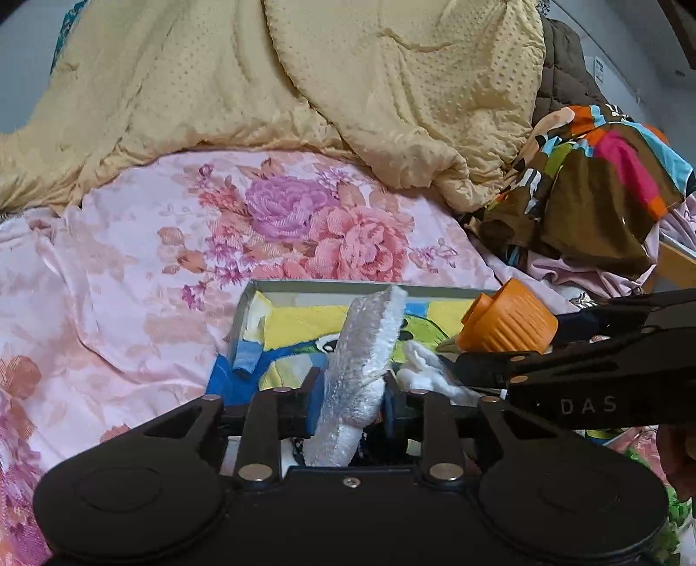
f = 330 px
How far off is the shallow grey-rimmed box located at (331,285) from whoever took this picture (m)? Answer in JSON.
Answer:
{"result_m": 0.350}
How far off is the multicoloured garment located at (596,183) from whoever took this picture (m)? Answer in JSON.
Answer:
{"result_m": 0.385}
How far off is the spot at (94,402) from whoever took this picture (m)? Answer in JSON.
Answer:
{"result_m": 0.159}
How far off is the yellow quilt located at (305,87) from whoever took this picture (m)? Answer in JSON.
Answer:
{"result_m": 0.518}
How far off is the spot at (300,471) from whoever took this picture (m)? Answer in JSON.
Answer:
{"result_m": 0.061}
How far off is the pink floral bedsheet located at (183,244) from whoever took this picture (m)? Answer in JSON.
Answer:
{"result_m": 0.331}
